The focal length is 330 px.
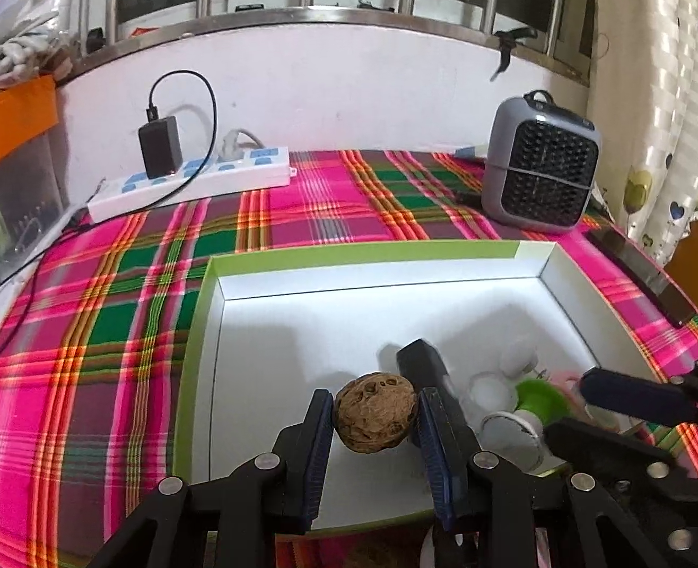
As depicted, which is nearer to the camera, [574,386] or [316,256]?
[574,386]

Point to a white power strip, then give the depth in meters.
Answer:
[204,180], 0.322 meters

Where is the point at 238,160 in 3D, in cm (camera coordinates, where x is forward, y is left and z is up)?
(34.8, 13.0, 14.6)

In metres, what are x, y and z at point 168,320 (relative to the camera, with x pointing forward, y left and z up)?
(0.189, 0.118, -0.021)

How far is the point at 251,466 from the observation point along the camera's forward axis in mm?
72

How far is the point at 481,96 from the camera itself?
17.08 inches

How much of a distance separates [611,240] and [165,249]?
47.7cm

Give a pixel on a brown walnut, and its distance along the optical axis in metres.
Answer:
[374, 416], 0.100 metres

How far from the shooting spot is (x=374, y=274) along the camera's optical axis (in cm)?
20.7

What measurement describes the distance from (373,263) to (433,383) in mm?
91

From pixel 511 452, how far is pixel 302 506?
0.092 meters

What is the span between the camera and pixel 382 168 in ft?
1.330

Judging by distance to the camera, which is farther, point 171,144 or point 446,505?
point 171,144

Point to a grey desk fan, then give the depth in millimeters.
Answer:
(541,164), 252 millimeters

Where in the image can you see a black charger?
(160, 146)

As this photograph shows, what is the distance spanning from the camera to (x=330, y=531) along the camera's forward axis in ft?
0.261

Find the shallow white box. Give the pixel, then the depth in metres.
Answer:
(374, 267), 0.204 metres

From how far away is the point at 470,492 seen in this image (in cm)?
6.3

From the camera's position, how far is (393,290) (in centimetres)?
21.3

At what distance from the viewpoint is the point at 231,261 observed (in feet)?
0.602

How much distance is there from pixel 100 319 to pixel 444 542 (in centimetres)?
24.7

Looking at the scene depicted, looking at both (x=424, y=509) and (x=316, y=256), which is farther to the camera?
(x=316, y=256)
